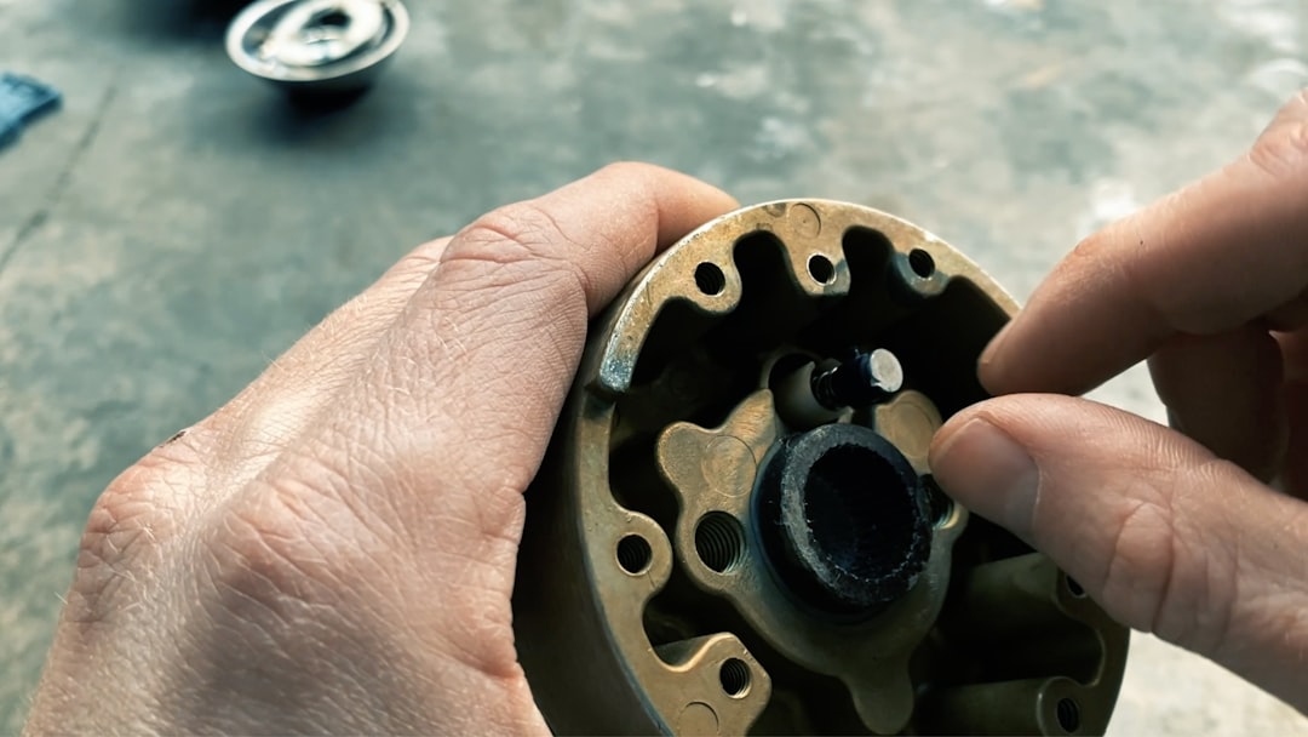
how wide would u say the small metal pin is
To fit around the small metal pin, the fingers should spread 0.007 meters.
Quick check: the round metal part at (843, 519) wider than 0.01 meters? (yes/no)
Yes
The small metal pin at (860, 381) to the round metal part at (843, 519), how far?
Going straight from the small metal pin at (860, 381) to the round metal part at (843, 519) covers 0.027 meters.
Looking at this photo, what's the depth of the small metal pin?
From where the picture was taken, the small metal pin is about 0.214 meters away.
From the camera, how far is the round metal part at (843, 519)?
The distance from the camera to the round metal part at (843, 519) is 0.230 meters.
